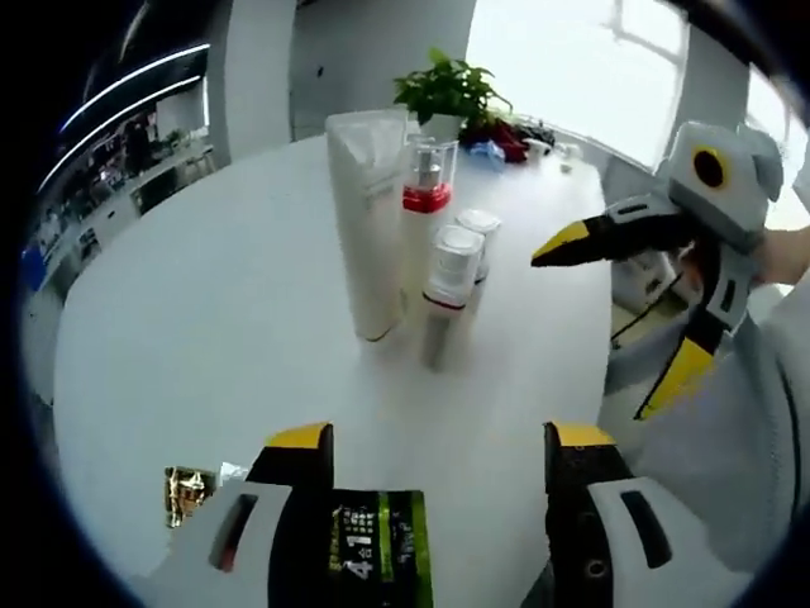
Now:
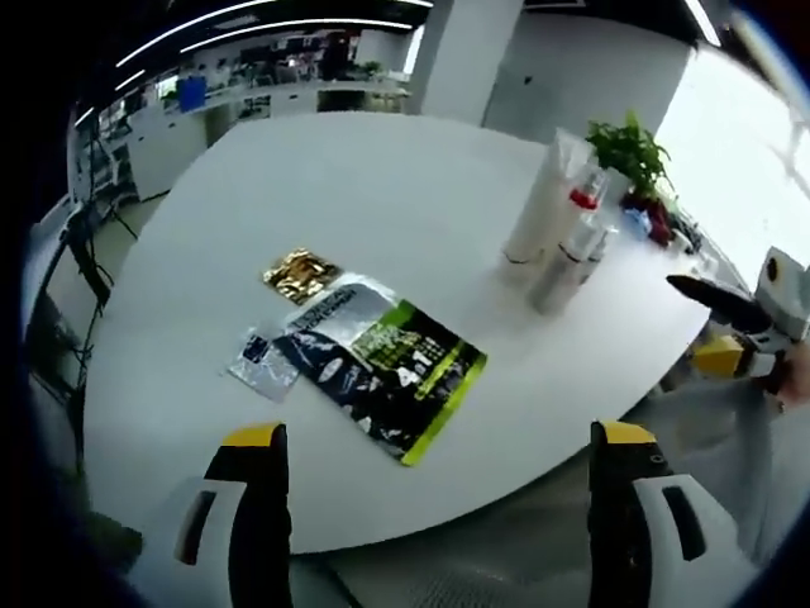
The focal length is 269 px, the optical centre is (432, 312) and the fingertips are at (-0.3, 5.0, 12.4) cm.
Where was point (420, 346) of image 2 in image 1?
[347, 529]
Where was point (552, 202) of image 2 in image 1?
[379, 238]
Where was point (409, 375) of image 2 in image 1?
[362, 566]
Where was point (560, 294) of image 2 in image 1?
[455, 341]
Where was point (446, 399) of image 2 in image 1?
[414, 564]
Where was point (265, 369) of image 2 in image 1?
out of view
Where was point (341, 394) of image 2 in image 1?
out of view
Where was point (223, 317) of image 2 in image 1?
out of view
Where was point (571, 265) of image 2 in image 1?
[455, 315]
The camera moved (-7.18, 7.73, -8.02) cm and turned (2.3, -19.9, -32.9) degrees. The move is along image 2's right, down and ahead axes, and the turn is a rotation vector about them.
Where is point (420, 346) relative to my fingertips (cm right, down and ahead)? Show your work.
Match in image 1: (347, 529)
Lens distortion: too large to triangulate
Depth by eye: about 22.7 cm
Right of the camera = (x - centre x) * depth / focal length = (420 - 432) * 22.7 / 269 = -1.0 cm
Down from the camera = (y - centre y) * depth / focal length = (346 - 312) * 22.7 / 269 = 2.9 cm
Offset = (right, down, depth) - fingertips = (-1.0, 2.9, 22.7) - (-0.3, 5.0, 12.4) = (-0.7, -2.1, 10.3) cm
Between the fingers? no
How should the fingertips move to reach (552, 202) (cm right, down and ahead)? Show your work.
Match in image 1: (379, 238)
Lens distortion: too large to triangulate
Depth by eye: about 22.7 cm
Right of the camera: about 11.7 cm
Down from the camera: about -10.7 cm
Offset = (right, down, depth) - fingertips = (11.7, -10.7, 22.7) - (-0.3, 5.0, 12.4) = (12.0, -15.7, 10.3) cm
Between the fingers? no
